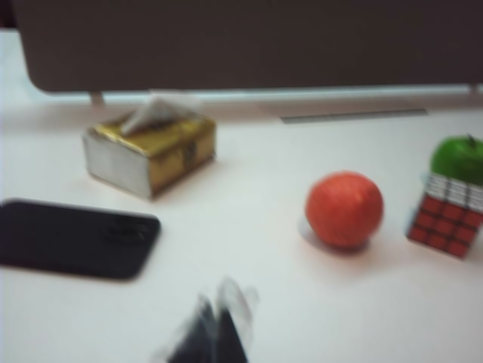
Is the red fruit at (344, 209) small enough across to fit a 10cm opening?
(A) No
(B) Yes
(B)
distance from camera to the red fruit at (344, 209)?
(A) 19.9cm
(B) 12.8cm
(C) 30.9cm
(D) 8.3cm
(C)
